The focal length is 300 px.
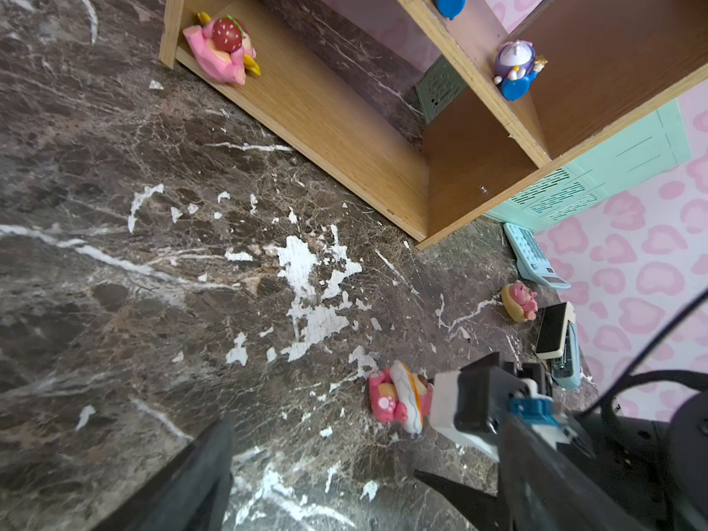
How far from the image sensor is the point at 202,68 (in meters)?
0.263

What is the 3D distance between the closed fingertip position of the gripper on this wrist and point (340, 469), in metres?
0.163

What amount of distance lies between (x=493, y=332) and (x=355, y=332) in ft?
0.820

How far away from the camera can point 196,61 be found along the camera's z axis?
0.851 ft

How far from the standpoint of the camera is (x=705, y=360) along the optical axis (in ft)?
1.742

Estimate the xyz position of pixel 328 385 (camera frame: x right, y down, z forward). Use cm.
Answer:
(-2.0, 9.2, 24.6)

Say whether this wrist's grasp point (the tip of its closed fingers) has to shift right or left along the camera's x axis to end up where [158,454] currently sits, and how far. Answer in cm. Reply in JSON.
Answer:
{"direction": "left", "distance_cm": 11.4}

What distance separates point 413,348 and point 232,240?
0.672ft

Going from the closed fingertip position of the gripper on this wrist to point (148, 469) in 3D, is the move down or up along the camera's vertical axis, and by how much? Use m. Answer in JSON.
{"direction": "down", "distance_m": 0.054}

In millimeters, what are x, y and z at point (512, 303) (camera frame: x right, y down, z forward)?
(253, 56, 462)

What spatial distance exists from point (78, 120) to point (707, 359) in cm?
95.0

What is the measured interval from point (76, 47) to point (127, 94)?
0.136 ft

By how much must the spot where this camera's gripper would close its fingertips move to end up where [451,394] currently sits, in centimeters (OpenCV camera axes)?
(5.0, 1.7, 6.8)

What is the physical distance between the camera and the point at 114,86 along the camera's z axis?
23.4 cm

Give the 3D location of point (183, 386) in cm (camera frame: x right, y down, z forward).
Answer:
(-10.5, 7.0, 19.1)

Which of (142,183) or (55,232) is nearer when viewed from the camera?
(55,232)

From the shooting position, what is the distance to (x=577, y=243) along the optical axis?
0.692m

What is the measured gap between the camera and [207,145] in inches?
10.31

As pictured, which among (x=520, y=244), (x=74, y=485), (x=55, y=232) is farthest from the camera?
(x=520, y=244)

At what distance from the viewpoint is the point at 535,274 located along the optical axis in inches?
20.83

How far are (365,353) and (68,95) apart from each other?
0.286 m

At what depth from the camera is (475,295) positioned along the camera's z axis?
1.414 ft

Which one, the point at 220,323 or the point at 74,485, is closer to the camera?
the point at 74,485

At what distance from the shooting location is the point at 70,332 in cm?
17.1

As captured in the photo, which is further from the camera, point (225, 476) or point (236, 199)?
point (236, 199)

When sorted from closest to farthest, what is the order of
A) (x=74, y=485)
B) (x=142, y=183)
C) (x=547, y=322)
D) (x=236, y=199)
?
(x=74, y=485)
(x=142, y=183)
(x=236, y=199)
(x=547, y=322)

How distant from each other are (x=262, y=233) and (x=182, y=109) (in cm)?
11.9
